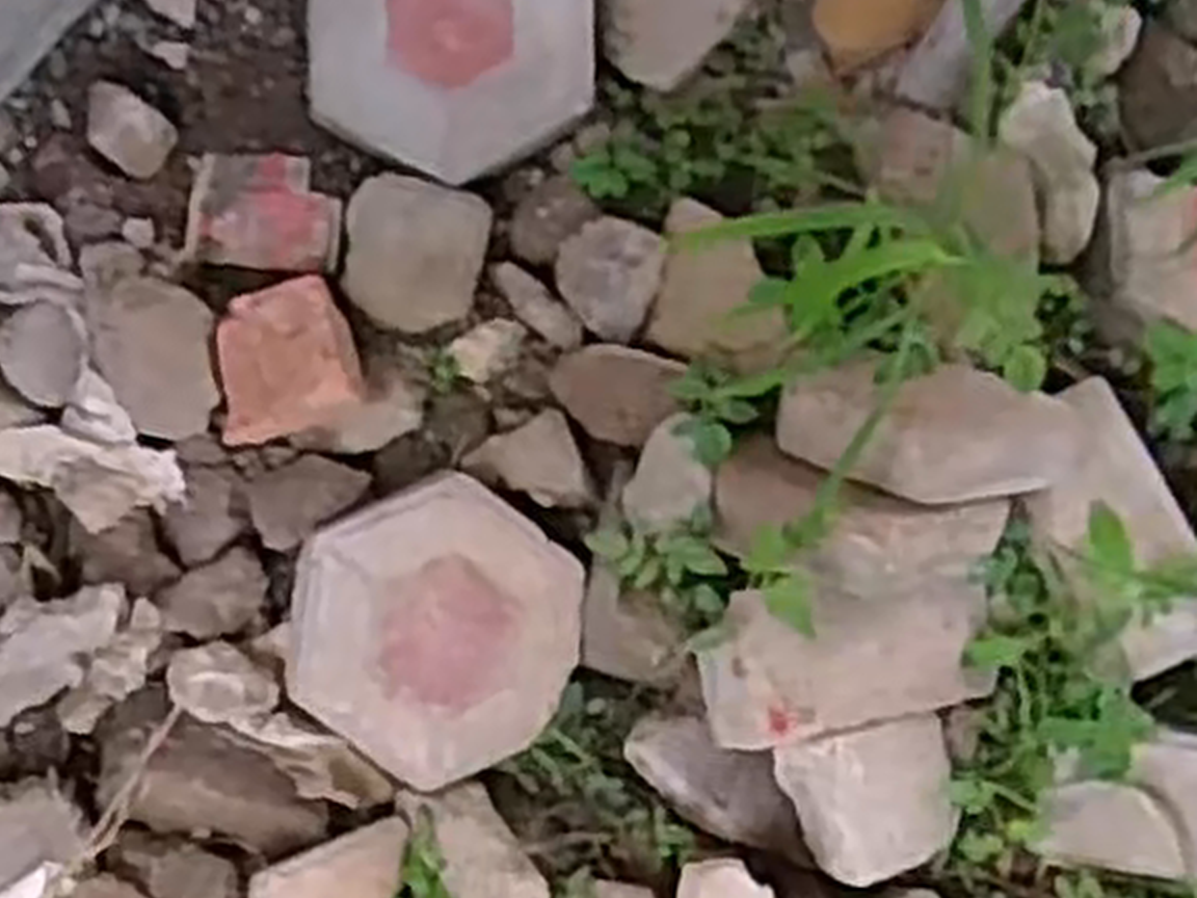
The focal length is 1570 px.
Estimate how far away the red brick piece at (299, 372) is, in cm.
110.5
